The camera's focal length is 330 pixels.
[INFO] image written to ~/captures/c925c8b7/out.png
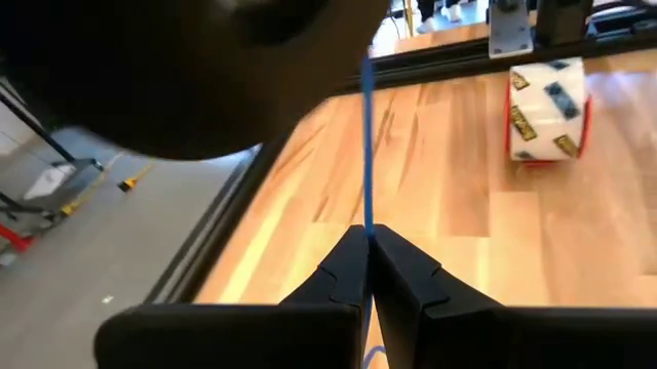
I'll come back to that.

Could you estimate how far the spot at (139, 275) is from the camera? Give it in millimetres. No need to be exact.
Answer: I'd estimate 1596 millimeters.
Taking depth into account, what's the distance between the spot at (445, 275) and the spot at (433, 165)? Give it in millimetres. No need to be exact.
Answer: roughly 302 millimeters
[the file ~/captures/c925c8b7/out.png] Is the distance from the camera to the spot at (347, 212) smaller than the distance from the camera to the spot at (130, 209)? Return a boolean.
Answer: True
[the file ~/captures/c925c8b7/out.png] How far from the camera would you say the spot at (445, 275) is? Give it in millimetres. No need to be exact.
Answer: Close to 70 millimeters.
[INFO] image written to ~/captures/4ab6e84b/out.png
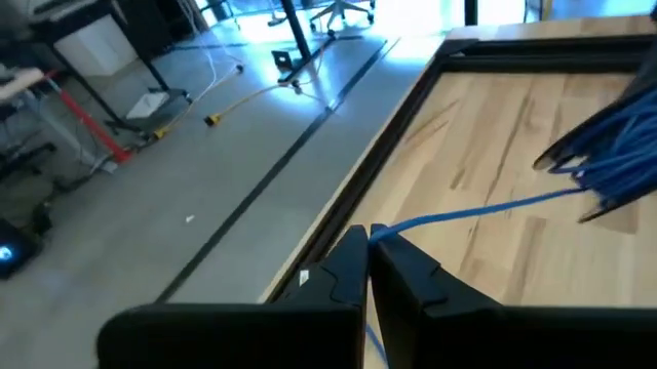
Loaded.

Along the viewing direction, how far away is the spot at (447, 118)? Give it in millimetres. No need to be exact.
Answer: Looks like 494 millimeters.
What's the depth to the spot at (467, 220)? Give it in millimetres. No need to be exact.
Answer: Around 363 millimeters.
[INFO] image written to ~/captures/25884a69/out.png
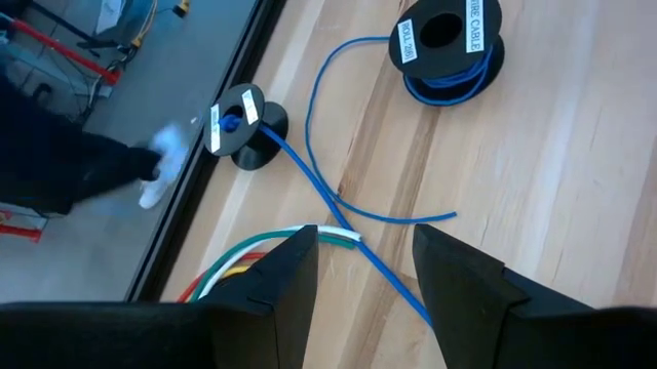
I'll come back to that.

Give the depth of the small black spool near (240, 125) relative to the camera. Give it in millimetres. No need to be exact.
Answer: Around 270 millimeters.
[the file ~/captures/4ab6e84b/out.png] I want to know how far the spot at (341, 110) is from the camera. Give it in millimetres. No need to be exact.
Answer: Roughly 2234 millimeters.
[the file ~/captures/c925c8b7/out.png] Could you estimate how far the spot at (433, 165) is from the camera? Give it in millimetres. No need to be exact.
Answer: The spot at (433, 165) sits about 357 millimeters away.
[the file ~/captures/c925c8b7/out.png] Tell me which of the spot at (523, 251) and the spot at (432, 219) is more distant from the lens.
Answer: the spot at (432, 219)
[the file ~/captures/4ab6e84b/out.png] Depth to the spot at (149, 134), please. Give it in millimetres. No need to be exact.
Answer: That's 2770 millimeters.
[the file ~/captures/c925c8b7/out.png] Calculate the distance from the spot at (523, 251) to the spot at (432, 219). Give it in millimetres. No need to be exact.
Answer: Around 77 millimeters, point to point.
